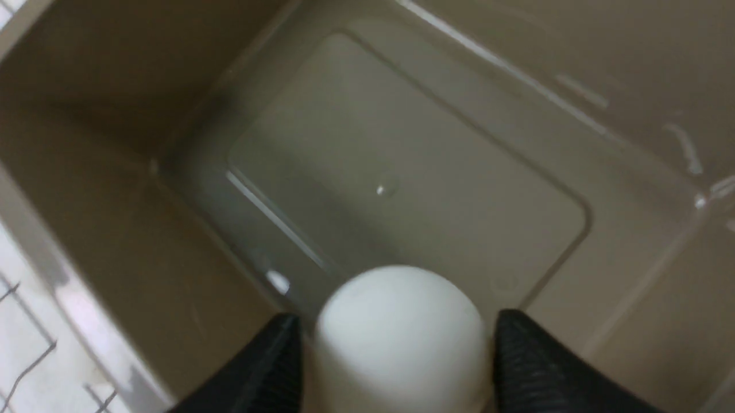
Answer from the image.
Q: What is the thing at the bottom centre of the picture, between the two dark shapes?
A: It is a plain, round white ball, held between the dark gripper fingers.
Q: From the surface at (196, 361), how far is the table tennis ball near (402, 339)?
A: 11.2 cm.
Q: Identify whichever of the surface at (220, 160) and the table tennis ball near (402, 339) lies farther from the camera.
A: The surface at (220, 160).
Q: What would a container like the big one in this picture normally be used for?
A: It is normally used for holding or storing things.
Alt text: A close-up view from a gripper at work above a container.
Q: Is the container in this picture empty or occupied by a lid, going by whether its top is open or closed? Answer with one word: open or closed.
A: Open
